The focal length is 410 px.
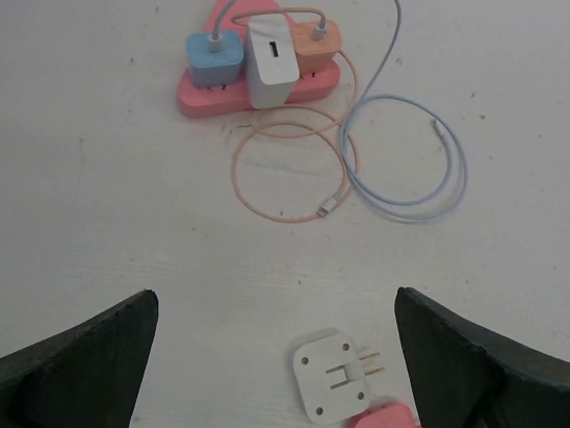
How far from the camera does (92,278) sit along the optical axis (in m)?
0.325

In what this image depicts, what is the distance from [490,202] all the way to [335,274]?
0.598 feet

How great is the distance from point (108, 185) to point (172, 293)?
0.106 metres

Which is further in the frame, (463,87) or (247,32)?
(463,87)

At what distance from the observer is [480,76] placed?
1.460 ft

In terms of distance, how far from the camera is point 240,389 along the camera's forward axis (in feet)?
1.045

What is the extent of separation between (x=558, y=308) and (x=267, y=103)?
34.0 centimetres

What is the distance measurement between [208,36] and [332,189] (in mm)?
165

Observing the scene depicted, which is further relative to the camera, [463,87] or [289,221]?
[463,87]

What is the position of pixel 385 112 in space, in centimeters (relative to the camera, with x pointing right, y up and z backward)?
(10.2, 10.2, -41.2)

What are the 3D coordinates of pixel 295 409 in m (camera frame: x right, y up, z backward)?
(0.009, -0.158, -0.321)

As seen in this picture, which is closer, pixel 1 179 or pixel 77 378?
pixel 77 378

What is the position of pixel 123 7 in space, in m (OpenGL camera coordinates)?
(-0.154, 0.196, -0.396)

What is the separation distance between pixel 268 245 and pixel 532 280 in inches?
10.32

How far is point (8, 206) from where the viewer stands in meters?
0.330

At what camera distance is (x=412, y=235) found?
37.9 cm

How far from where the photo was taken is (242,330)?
331mm

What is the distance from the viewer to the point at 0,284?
0.314 m

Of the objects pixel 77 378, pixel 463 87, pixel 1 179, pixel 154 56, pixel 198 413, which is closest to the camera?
pixel 77 378

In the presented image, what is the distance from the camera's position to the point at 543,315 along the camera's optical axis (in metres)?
0.378

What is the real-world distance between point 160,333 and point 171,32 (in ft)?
0.916

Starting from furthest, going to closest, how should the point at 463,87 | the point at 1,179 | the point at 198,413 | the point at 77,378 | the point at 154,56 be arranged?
the point at 463,87 > the point at 154,56 > the point at 1,179 > the point at 198,413 > the point at 77,378

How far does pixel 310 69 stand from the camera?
14.19 inches
